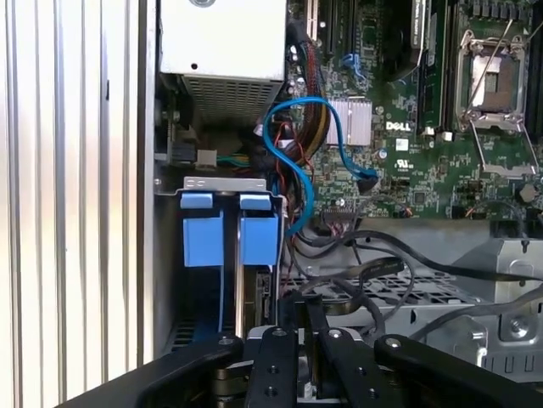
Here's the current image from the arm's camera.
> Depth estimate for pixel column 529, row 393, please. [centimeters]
7.9 centimetres
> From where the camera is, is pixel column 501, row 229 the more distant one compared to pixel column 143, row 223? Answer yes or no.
Yes
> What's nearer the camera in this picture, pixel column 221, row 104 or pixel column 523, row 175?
Pixel column 221, row 104
